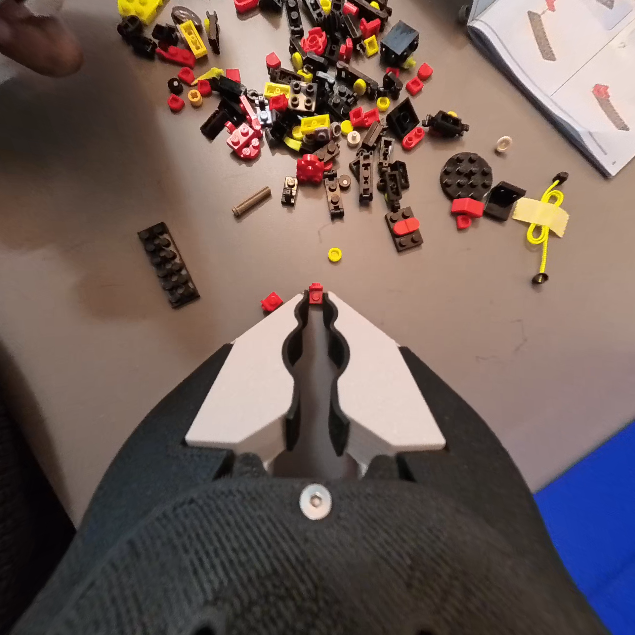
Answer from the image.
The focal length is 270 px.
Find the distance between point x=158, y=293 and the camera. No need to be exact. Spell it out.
Fifteen centimetres
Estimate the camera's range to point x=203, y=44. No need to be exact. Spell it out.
Seventeen centimetres
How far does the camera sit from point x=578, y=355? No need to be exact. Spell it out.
Sixteen centimetres
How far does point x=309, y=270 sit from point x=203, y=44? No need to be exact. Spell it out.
Sixteen centimetres
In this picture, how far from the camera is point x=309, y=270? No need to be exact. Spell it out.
Sixteen centimetres
